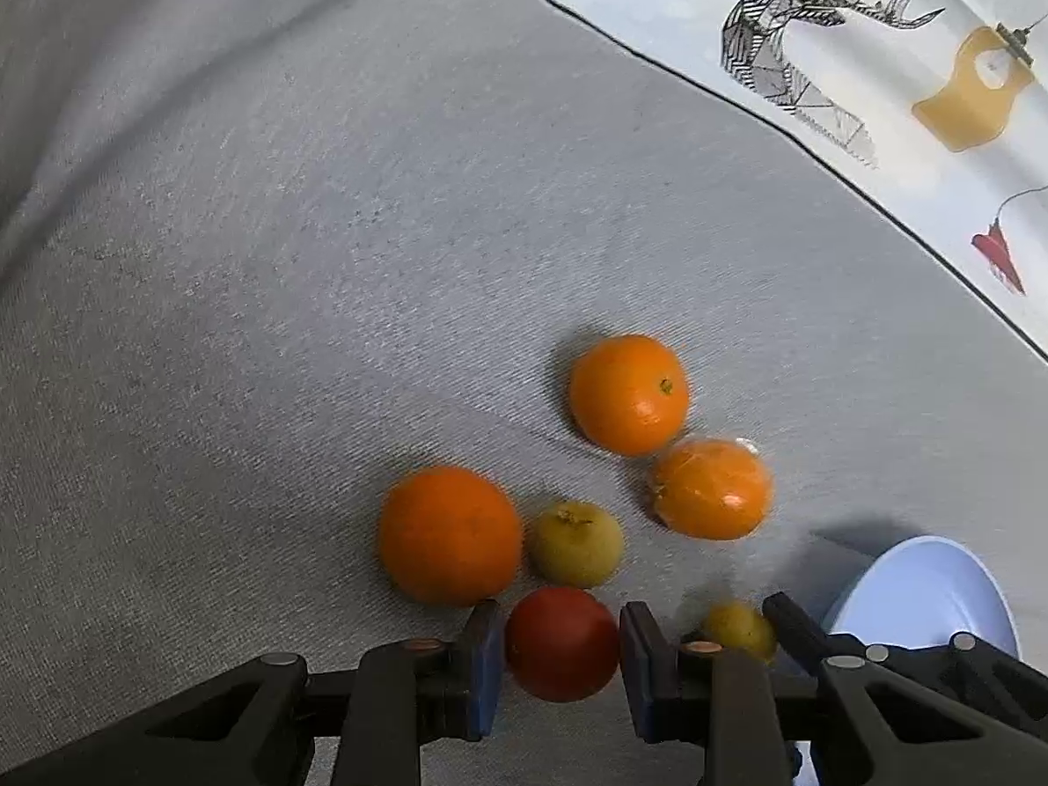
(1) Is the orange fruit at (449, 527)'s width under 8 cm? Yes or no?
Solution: yes
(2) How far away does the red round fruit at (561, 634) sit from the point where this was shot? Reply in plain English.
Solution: Relative to the camera, the red round fruit at (561, 634) sits at a depth of 14.5 cm.
